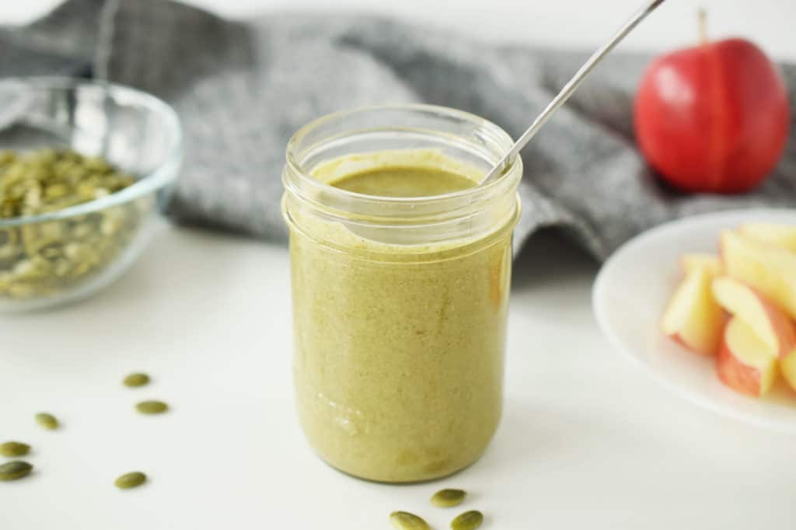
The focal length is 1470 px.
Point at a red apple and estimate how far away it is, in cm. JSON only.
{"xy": [712, 116], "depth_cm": 64.4}
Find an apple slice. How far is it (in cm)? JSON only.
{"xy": [694, 315], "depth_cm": 54.8}
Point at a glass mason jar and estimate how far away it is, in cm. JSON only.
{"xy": [400, 293], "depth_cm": 46.8}
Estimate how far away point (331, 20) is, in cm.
76.5
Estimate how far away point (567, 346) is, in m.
0.582
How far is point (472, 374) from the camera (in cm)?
49.0
